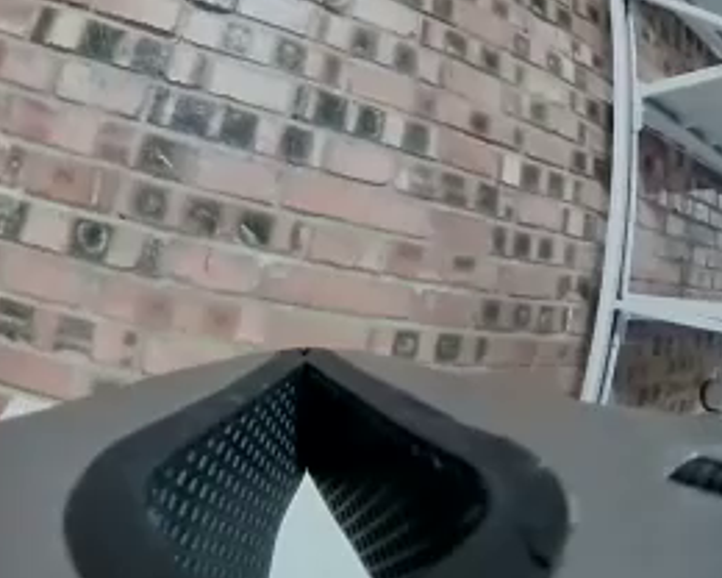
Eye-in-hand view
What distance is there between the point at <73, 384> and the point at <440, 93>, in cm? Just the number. 67
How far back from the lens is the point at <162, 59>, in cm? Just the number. 43
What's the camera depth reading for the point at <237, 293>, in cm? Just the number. 54
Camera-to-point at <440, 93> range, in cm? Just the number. 62
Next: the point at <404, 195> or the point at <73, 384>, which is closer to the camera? point at <73, 384>
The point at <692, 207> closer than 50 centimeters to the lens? no
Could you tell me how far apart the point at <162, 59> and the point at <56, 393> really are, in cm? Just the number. 45
